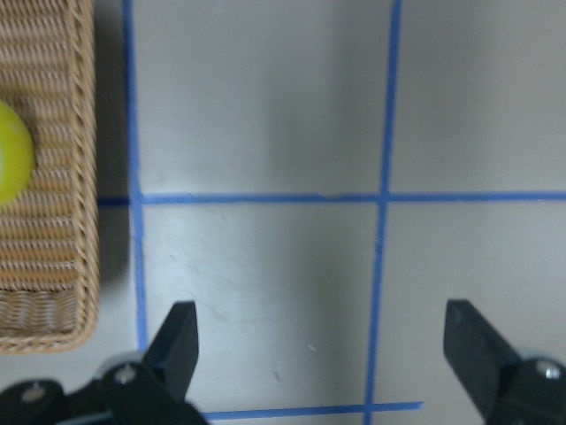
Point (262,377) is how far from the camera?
Roughly 48.3 centimeters
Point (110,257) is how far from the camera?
Roughly 45.0 centimeters
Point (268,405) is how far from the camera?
Roughly 48.9 centimeters
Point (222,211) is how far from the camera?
Roughly 44.8 centimeters
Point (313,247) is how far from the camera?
Roughly 45.9 centimeters
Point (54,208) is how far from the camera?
Roughly 41.1 centimeters
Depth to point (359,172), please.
Roughly 44.8 centimeters
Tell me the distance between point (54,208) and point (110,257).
Roughly 7.7 centimeters
